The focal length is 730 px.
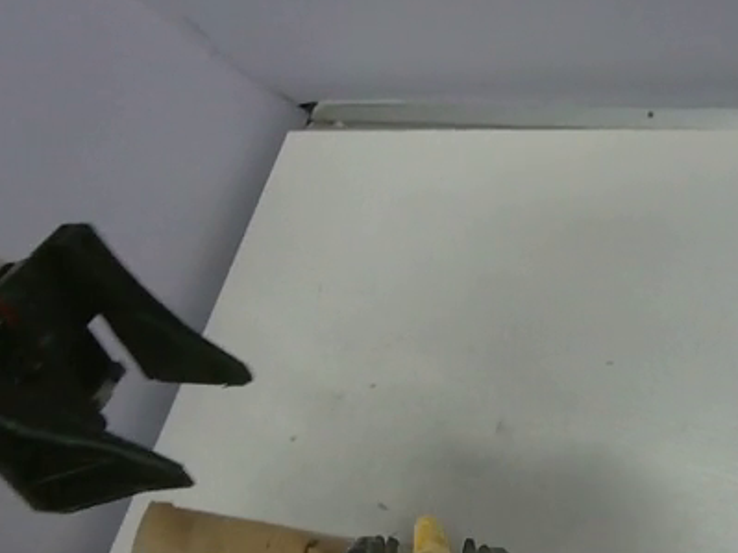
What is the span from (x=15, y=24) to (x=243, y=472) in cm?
51.1

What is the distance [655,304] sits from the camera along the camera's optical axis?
1.579ft

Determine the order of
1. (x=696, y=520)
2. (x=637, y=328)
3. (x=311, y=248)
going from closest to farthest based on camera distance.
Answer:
(x=696, y=520) < (x=637, y=328) < (x=311, y=248)

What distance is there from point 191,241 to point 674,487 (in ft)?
2.164

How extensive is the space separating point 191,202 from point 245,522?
0.598m

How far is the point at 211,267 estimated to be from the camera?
0.944 meters

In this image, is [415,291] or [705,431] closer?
[705,431]

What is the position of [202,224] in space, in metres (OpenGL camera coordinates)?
(-0.205, 0.064, -0.926)

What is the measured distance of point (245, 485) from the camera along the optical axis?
0.752 meters

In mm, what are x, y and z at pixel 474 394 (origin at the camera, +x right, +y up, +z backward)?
(84, -94, -571)

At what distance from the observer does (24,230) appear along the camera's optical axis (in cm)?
81.0

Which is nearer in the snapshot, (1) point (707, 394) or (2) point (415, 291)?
(1) point (707, 394)

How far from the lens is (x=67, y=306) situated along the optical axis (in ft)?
1.312

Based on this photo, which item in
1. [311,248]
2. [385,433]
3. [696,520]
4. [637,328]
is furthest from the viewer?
[311,248]

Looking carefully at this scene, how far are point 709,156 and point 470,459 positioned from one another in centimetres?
28.2

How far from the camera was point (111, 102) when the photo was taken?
0.839m

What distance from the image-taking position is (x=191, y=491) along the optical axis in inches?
32.25

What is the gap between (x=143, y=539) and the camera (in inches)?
17.04

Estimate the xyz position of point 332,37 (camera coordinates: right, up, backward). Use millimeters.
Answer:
(-36, 242, -750)

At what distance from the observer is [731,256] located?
1.485 feet

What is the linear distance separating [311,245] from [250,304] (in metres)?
0.112

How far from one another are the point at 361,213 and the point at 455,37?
20.0cm

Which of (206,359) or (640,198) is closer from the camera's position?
(206,359)
